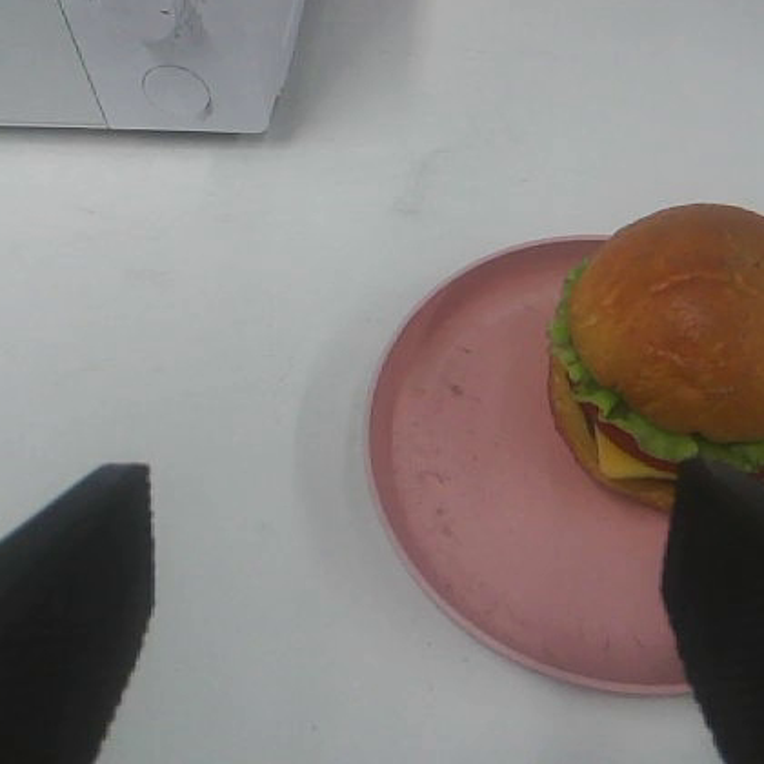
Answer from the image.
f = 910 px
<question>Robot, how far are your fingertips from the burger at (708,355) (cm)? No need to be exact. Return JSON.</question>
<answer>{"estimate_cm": 23}</answer>
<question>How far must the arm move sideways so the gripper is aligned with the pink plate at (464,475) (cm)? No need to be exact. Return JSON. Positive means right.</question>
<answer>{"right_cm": 3}</answer>
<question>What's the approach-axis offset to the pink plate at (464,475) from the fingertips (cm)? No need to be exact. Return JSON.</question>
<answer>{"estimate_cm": 24}</answer>
